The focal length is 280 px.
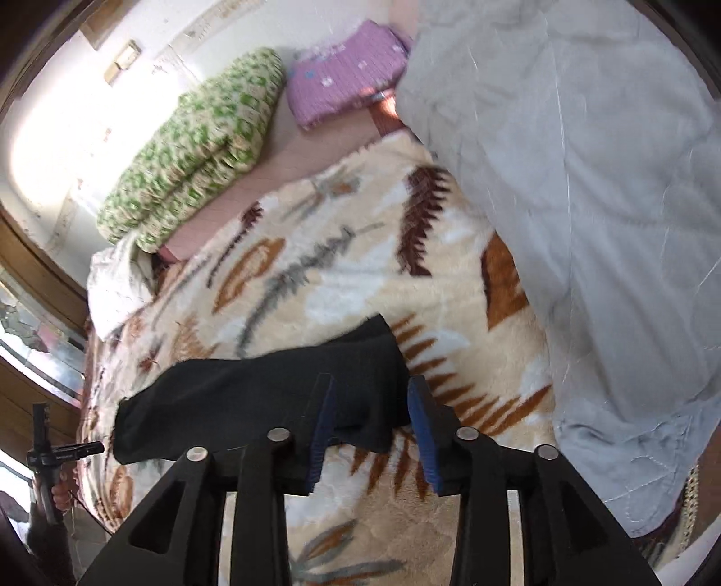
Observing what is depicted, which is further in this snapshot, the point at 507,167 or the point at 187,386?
the point at 187,386

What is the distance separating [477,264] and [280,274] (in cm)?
25.4

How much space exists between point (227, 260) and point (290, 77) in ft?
1.413

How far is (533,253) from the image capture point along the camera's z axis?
147 millimetres

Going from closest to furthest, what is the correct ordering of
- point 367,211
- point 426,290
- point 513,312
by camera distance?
point 513,312
point 426,290
point 367,211

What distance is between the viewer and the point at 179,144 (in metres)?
0.342

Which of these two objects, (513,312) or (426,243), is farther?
(426,243)

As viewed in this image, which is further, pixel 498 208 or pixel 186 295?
pixel 186 295

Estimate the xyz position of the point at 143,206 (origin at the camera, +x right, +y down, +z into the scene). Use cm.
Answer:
(-47.8, -22.1, 41.6)

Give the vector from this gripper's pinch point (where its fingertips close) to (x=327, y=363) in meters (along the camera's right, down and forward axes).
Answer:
(-0.033, 0.007, 0.093)

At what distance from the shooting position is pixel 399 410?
19.1 centimetres

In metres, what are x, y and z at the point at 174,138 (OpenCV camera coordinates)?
(-0.353, -0.313, 0.339)

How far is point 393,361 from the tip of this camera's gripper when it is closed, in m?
0.078

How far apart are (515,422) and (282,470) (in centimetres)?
15.6

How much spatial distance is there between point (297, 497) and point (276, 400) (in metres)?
0.092

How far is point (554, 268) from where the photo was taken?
12.6 centimetres

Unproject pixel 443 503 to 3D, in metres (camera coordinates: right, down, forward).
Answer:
(0.049, 0.126, 0.143)

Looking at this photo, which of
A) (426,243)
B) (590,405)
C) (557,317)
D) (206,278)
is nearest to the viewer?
(590,405)

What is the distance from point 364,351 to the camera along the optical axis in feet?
0.695

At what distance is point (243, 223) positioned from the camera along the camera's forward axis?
0.548 metres

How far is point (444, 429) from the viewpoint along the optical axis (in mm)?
82

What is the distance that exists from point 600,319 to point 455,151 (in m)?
0.206

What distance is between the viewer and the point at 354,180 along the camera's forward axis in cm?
42.8

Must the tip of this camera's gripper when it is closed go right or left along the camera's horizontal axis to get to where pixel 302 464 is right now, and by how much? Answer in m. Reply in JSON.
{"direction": "left", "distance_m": 0.020}

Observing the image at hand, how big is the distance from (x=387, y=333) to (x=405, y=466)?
0.346 ft

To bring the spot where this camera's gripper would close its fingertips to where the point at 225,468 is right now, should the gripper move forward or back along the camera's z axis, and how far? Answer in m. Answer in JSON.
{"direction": "back", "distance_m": 0.063}

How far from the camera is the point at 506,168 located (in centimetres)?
15.5
